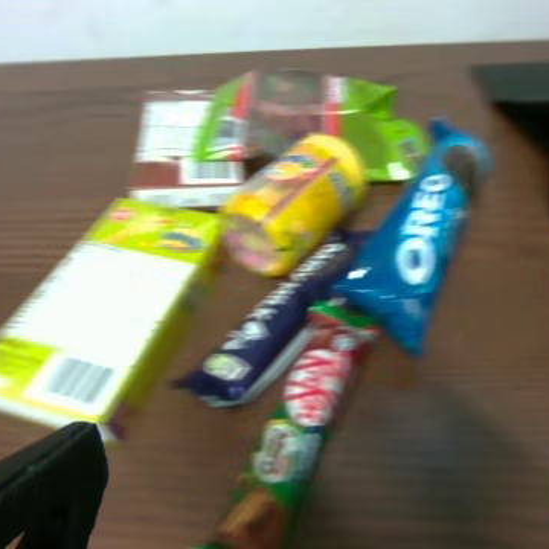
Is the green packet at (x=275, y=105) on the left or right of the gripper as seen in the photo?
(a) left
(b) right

a

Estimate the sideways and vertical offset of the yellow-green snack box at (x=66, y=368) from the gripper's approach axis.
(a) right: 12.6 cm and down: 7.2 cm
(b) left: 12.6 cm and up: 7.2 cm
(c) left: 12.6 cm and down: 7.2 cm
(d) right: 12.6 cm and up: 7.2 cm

c

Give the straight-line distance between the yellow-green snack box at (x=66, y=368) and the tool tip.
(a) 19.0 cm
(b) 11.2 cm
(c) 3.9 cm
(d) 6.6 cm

a

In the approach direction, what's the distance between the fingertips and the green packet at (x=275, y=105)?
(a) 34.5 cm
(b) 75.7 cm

a

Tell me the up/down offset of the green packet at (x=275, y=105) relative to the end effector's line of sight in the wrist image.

Up: 2.0 cm.

